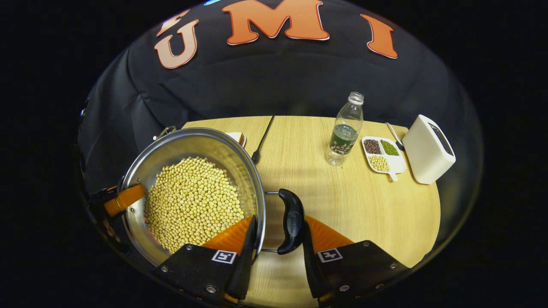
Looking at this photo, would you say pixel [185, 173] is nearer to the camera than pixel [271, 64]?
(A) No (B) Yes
B

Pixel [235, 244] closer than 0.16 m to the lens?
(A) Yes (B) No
A

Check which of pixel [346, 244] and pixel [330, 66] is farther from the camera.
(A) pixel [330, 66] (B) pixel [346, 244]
A

